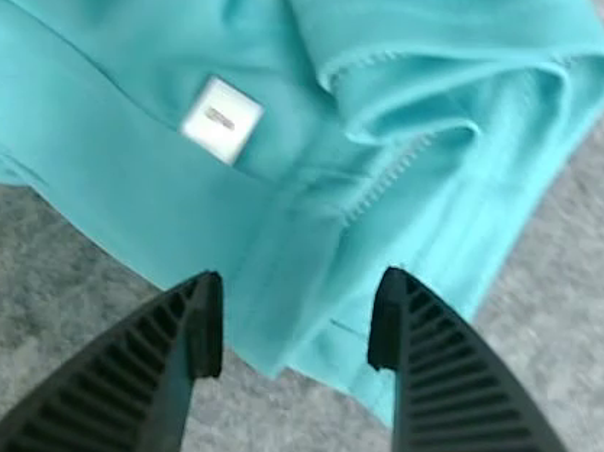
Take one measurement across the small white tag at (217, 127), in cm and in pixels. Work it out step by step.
Physical span ≈ 1.6 cm
Edges: (204, 149), (239, 92)
Span in the image = √((239 - 204)² + (149 - 92)²) = 67 px
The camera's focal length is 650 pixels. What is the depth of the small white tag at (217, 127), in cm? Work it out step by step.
Distance from the camera = focal length · physical span / span in the image = 650 · 1.6 / 67 = 15.5 cm
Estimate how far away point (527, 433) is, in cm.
8.7
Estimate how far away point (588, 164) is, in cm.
17.9
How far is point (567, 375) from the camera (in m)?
0.170
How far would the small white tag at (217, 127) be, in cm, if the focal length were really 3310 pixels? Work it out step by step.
Distance from the camera = focal length · physical span / span in the image = 3310 · 1.6 / 67 = 79.0 cm
